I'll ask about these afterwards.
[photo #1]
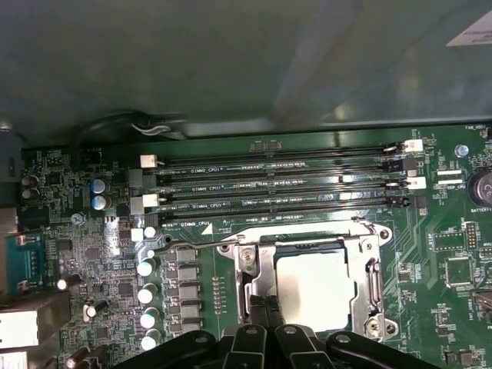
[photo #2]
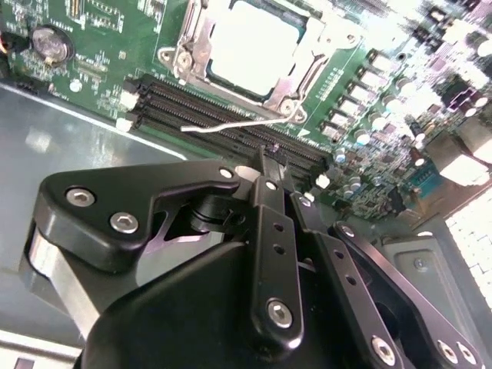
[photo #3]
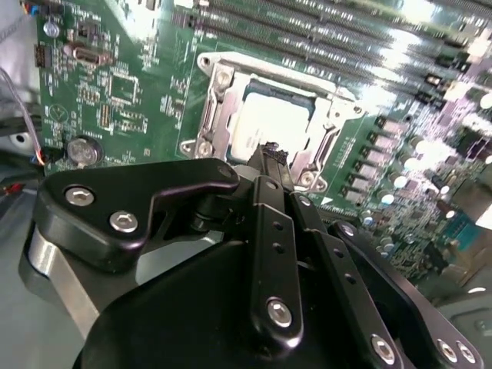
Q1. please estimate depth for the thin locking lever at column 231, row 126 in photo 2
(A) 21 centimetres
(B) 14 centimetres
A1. A

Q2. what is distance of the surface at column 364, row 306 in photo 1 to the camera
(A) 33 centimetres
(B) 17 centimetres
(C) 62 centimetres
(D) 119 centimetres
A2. B

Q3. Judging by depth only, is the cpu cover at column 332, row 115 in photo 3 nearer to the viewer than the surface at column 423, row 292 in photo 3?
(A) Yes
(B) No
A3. A

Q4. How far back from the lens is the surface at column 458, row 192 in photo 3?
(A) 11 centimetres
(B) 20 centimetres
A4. B

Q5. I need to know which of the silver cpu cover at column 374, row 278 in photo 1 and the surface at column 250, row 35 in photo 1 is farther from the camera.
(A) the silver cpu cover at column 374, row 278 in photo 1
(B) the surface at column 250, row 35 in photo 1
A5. A

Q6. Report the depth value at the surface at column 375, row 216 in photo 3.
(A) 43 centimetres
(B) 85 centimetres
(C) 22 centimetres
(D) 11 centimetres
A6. C

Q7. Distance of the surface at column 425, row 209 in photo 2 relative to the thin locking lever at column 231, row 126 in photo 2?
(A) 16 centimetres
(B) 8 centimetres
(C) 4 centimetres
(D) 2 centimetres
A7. A

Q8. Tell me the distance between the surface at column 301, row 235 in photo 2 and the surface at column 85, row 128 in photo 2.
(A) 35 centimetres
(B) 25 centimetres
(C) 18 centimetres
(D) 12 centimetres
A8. C

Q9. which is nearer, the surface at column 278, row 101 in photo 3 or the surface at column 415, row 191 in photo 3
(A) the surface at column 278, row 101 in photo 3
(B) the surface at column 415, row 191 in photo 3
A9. A

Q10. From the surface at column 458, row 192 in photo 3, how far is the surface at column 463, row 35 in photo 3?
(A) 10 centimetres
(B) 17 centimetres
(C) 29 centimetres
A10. A

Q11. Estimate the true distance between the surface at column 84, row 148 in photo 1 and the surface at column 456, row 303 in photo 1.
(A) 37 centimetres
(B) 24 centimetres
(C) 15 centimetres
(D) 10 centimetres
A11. B

